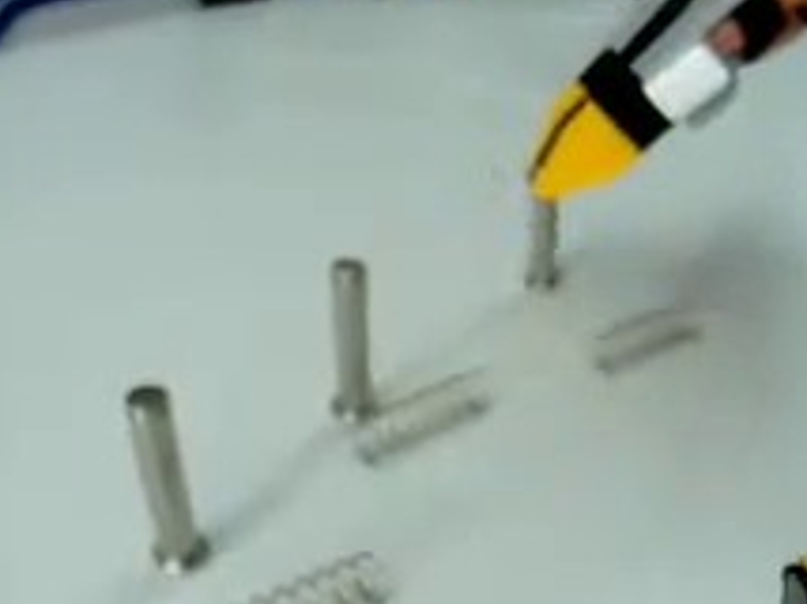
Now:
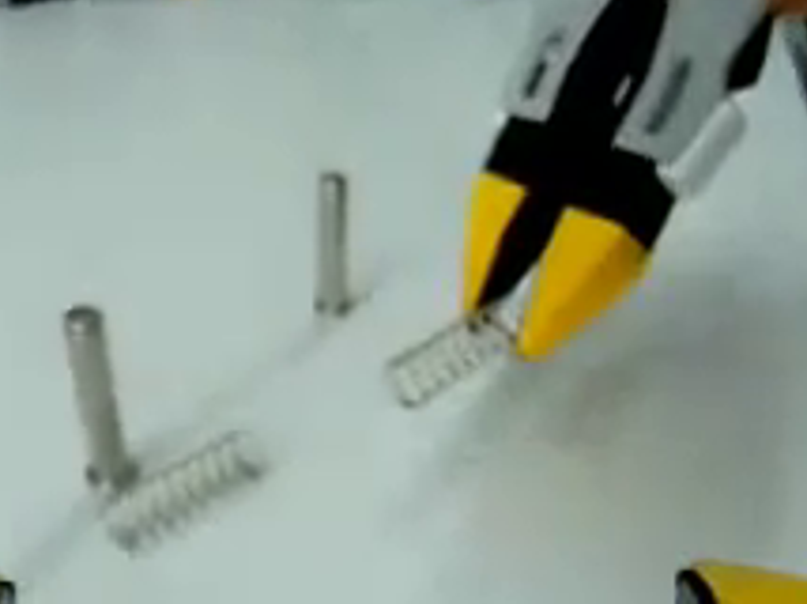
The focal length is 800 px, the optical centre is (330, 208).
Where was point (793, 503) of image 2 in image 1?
out of view
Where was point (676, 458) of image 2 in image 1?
out of view
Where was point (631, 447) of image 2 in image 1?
[794, 408]
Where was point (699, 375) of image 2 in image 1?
out of view
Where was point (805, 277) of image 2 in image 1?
out of view
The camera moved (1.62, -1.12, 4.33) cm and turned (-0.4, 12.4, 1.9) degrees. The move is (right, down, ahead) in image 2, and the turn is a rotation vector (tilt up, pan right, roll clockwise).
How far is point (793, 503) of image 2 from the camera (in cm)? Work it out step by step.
Match in image 1: out of view, so can't triangulate
Estimated depth ≈ 20.8 cm
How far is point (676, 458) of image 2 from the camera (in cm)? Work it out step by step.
Match in image 1: out of view, so can't triangulate
Estimated depth ≈ 23.5 cm
